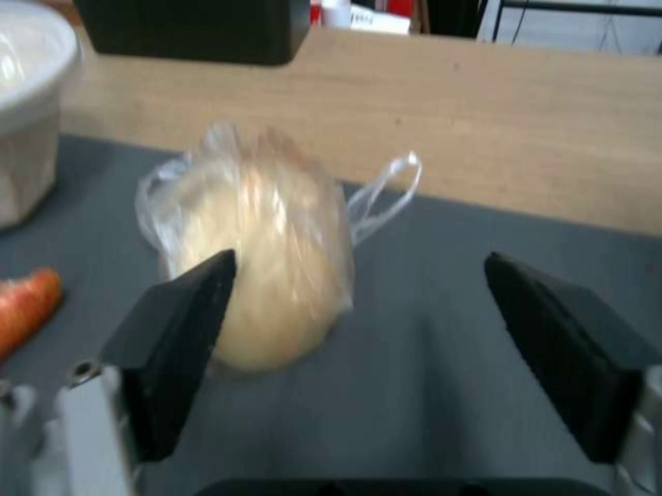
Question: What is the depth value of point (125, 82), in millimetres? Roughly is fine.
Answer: 321

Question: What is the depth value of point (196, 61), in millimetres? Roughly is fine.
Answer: 348

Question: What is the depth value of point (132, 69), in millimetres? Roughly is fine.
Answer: 337

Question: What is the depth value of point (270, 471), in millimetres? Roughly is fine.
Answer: 122

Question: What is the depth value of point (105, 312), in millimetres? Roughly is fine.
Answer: 165

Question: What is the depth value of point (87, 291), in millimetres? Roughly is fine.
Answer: 173

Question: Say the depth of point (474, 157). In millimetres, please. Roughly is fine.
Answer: 239

